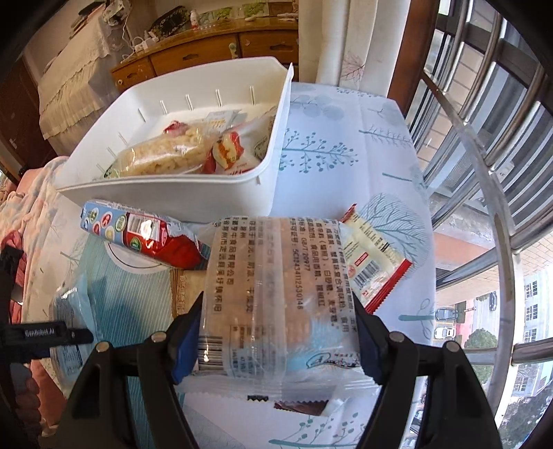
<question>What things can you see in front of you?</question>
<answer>A white bin, several packets, a patterned tablecloth, metal railings and wooden drawers</answer>
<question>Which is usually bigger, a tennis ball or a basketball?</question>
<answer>A basketball is bigger than a tennis ball.</answer>
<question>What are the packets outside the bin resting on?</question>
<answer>A table with a leaf-patterned cloth</answer>
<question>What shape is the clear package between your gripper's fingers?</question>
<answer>Roughly rectangular and blocky</answer>
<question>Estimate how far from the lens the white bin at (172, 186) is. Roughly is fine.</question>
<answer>Approximately 14 centimetres.</answer>
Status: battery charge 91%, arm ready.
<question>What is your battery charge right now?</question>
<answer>My battery charge is 91%.</answer>
